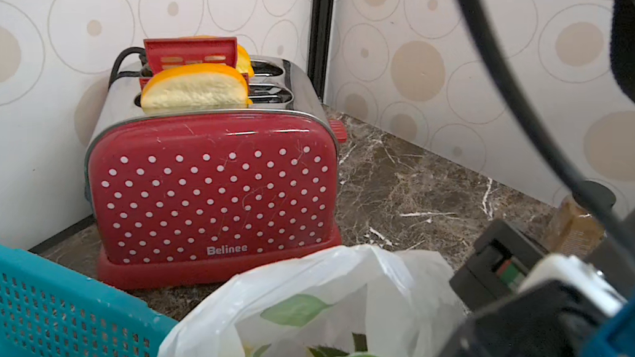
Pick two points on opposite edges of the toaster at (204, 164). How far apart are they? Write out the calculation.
Actual span ≈ 23.7 cm
Edge pixels: (85, 164), (337, 164)
Span in pixels = 337 - 85 = 252 px
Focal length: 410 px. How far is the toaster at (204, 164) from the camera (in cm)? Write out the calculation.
Distance from the camera = focal length · actual span / span in pixels = 410 · 23.7 / 252 = 38.6 cm
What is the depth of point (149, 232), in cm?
41.7
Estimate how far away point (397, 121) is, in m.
0.82
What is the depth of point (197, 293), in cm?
46.5
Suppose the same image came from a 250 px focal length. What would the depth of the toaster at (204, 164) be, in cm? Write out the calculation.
Distance from the camera = focal length · actual span / span in pixels = 250 · 23.7 / 252 = 23.5 cm
